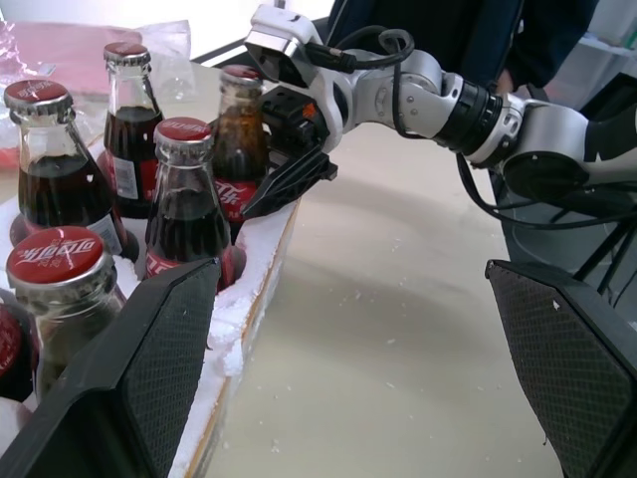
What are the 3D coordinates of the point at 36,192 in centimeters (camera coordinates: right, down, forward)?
(-15.4, -2.7, 21.3)

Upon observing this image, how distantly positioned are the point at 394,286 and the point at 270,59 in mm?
238

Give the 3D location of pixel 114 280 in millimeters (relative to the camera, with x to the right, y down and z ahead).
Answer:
(-74, 14, 143)

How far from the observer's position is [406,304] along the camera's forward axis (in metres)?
0.379

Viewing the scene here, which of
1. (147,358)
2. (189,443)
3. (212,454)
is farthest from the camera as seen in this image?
(212,454)

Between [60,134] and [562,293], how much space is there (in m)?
0.229

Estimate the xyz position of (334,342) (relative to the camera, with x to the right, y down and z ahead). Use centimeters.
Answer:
(1.5, 8.5, 33.3)

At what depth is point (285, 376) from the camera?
0.302 meters

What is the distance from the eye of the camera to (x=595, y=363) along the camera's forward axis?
63mm

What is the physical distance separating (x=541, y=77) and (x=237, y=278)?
926 millimetres

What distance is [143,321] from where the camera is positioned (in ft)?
0.217

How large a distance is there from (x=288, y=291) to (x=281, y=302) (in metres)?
0.015

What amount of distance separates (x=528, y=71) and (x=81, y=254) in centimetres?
100.1

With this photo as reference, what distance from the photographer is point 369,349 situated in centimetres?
33.4

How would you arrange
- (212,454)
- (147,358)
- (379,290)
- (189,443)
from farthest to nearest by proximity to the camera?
(379,290), (212,454), (189,443), (147,358)

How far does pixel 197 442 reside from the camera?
0.176 metres

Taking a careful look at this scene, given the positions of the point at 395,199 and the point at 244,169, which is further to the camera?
the point at 395,199

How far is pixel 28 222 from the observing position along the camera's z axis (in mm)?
224

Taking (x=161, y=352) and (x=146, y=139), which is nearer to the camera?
(x=161, y=352)

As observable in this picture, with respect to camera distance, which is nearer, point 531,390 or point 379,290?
point 531,390

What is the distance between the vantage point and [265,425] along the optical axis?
0.272 meters

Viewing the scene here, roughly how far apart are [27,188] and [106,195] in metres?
0.039

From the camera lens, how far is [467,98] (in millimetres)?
320
